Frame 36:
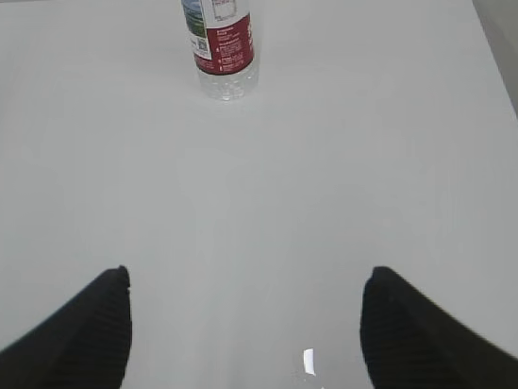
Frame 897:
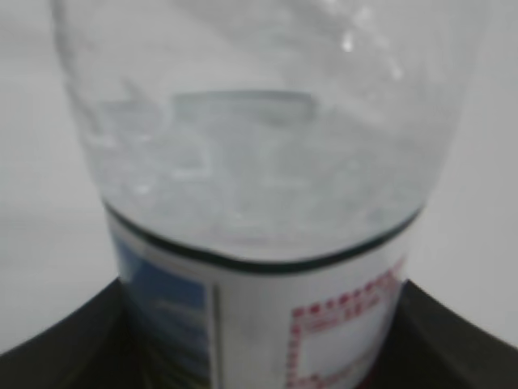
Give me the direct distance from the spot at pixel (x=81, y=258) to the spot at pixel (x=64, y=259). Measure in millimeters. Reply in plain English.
14 mm or so.
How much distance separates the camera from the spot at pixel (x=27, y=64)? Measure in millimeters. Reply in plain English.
Estimated at 466 mm.
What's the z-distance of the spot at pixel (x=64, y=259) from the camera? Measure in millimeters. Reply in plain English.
Roughly 339 mm from the viewpoint.
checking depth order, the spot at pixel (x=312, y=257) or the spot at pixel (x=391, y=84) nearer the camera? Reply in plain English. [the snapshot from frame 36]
The spot at pixel (x=312, y=257) is nearer the lens.
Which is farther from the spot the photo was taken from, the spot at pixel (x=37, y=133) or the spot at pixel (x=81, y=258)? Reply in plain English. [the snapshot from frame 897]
The spot at pixel (x=37, y=133), it's more distant.
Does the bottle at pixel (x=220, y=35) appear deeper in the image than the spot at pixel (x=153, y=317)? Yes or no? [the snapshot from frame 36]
yes
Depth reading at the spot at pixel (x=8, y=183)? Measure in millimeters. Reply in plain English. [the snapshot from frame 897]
359 mm.
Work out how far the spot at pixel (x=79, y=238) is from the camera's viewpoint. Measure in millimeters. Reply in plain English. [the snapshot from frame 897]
About 361 mm from the camera.
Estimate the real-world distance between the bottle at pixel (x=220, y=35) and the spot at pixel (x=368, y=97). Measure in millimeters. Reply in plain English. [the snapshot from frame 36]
Best guess: 163 mm.
